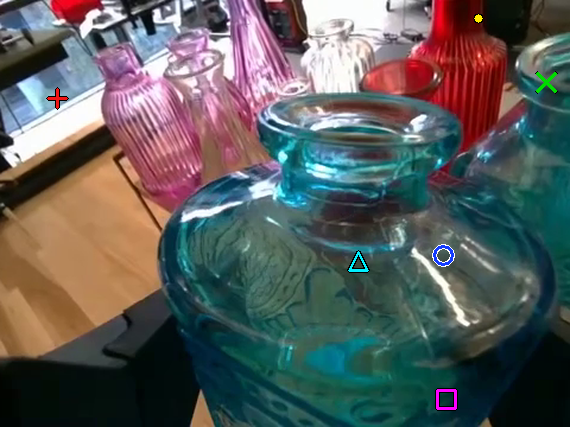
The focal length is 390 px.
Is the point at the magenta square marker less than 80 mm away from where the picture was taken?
Yes
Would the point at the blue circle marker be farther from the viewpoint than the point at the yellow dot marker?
No
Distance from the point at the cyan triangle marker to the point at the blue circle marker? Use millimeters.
15 mm
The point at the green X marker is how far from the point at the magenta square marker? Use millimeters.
109 mm
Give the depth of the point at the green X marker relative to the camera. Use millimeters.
119 mm
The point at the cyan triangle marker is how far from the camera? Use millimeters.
66 mm
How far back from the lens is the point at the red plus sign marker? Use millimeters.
3334 mm
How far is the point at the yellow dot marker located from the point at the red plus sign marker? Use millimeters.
3842 mm
